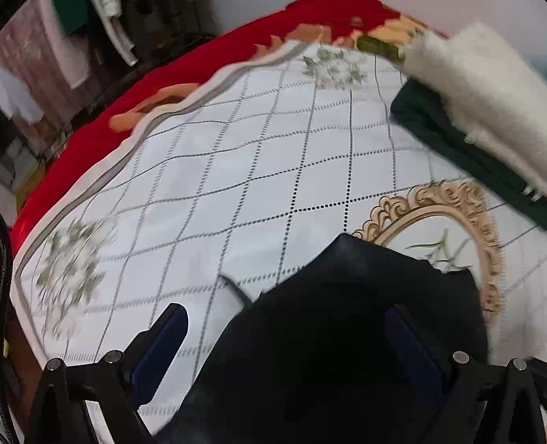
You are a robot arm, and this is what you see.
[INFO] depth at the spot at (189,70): 0.33 m
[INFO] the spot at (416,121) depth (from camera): 0.24 m
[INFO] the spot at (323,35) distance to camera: 0.38 m
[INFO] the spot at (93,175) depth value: 0.26 m
